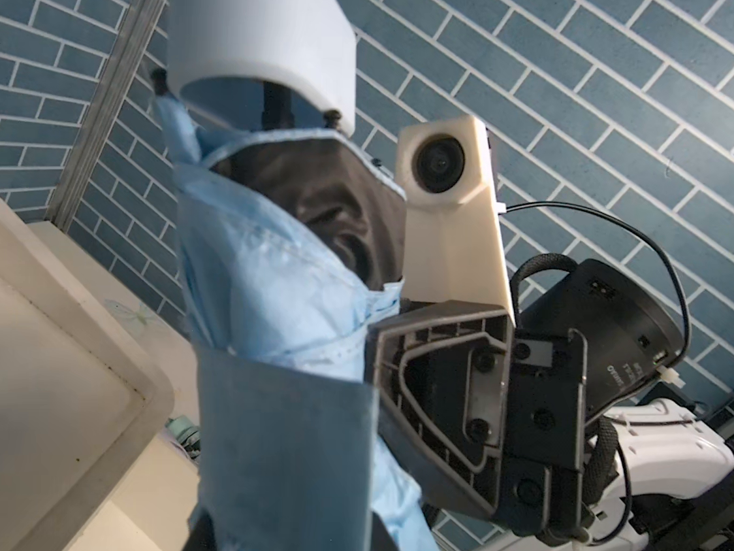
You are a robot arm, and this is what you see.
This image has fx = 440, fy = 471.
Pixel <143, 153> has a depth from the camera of 0.699 metres.
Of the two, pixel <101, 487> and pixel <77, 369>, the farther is pixel <77, 369>.
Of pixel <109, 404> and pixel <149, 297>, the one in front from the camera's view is pixel <109, 404>.
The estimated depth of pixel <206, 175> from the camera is 0.073 metres.
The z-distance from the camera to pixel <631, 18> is 0.621 metres.
